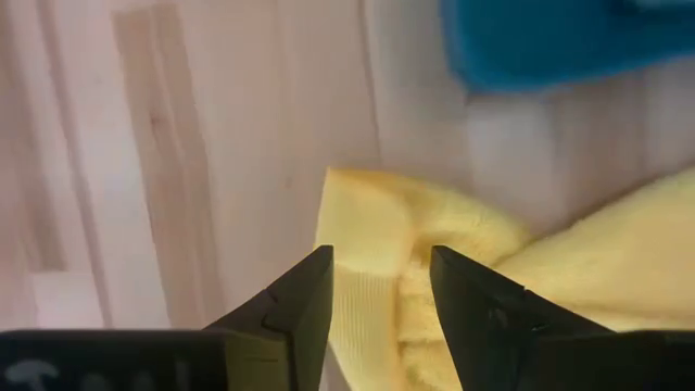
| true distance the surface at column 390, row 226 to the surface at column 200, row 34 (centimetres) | 14.0 |
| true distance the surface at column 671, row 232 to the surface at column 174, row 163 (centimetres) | 25.1 |
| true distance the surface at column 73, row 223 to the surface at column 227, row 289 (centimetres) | 10.2 |
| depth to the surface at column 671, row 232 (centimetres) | 16.0 |
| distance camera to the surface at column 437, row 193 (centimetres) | 17.1 |
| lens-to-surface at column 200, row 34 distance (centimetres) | 18.3 |
